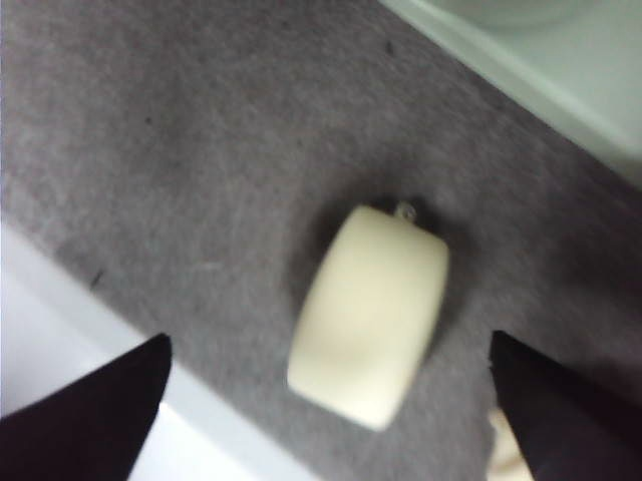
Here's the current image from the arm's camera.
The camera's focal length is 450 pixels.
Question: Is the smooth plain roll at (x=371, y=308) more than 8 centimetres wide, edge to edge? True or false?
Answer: false

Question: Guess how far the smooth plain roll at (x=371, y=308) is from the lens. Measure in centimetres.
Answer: 12.2 centimetres

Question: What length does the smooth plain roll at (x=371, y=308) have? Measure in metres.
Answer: 0.060 metres

